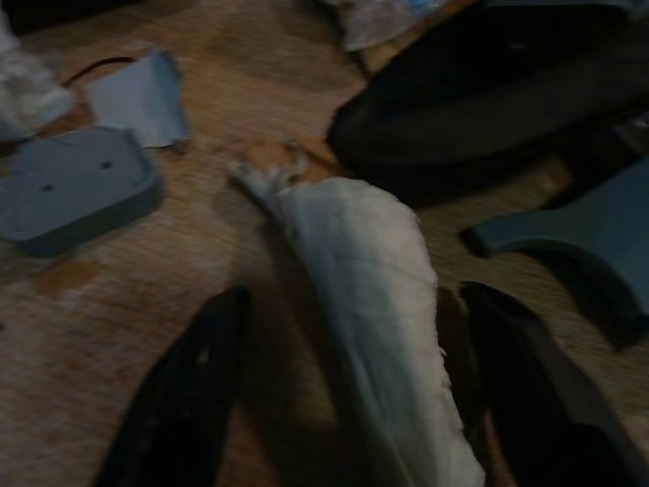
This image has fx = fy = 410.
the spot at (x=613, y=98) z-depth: 10.2 centimeters
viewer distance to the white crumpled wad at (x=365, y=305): 8.7 centimeters
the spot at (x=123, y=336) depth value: 10.3 centimeters
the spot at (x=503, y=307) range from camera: 10.8 centimeters
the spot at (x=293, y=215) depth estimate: 10.4 centimeters
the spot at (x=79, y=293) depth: 11.0 centimeters
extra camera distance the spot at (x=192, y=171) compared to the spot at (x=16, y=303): 2.6 centimeters
